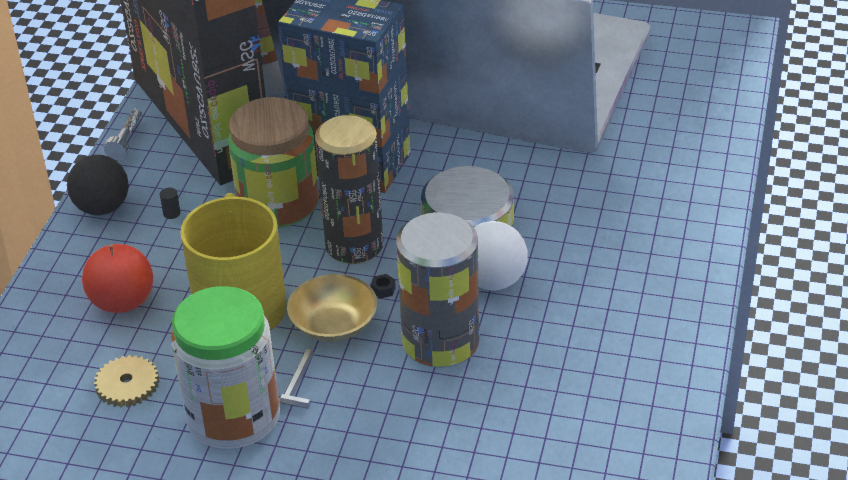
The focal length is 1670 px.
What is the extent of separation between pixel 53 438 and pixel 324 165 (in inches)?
12.66

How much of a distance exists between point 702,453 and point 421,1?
486mm

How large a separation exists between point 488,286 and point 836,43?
1771 millimetres

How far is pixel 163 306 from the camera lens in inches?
57.84

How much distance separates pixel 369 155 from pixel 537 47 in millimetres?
200

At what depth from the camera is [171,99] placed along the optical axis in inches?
64.17

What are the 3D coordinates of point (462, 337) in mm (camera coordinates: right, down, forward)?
(32, 81, 1381)

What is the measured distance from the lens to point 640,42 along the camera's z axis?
5.667ft

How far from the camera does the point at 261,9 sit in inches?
64.12

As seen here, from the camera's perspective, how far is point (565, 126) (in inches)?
62.57

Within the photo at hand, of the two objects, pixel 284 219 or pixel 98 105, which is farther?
pixel 98 105

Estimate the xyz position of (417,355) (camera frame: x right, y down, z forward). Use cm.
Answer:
(-0.5, 9.7, 139.6)

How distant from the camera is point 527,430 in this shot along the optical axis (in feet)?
4.416

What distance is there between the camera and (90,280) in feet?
4.701

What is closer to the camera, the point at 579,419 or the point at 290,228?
the point at 579,419

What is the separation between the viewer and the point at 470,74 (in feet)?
5.164

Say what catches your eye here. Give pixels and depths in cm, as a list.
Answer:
- nut [383,282]: 147.8 cm
- jar [275,157]: 148.7 cm

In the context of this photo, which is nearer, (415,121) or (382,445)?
(382,445)
